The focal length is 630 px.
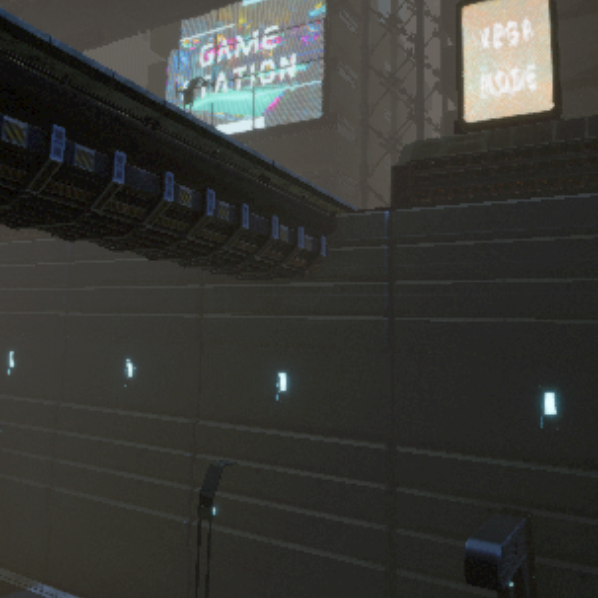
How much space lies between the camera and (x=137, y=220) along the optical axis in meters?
11.2

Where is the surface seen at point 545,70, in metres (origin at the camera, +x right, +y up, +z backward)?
(9.63, 9.27, -26.12)

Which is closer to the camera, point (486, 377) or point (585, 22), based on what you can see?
point (486, 377)

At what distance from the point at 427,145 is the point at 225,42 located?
64.1 feet

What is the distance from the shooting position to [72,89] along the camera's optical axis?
9.57m

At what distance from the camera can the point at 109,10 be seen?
26918mm

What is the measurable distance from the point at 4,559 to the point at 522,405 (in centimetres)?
1848

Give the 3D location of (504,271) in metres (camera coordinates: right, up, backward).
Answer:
(4.68, 0.75, -15.74)

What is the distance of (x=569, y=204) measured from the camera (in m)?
15.2

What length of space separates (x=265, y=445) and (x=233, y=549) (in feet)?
9.94

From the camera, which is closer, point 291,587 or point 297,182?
point 297,182

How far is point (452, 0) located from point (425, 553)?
2284 centimetres

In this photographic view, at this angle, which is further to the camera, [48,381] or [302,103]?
[302,103]

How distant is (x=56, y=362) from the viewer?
22322 mm

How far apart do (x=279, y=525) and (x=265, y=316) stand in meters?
5.60

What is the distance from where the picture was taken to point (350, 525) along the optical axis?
1685 centimetres

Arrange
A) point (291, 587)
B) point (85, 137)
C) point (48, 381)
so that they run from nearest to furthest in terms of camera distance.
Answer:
1. point (85, 137)
2. point (291, 587)
3. point (48, 381)

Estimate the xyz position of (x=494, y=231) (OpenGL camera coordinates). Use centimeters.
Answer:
(454, 170, -1589)

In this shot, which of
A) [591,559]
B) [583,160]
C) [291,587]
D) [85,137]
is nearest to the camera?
[85,137]

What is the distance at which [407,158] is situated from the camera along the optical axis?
1768 centimetres

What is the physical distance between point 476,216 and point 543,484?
616cm

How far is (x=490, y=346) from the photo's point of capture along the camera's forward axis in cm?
1574

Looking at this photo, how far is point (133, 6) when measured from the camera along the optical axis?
87.5ft
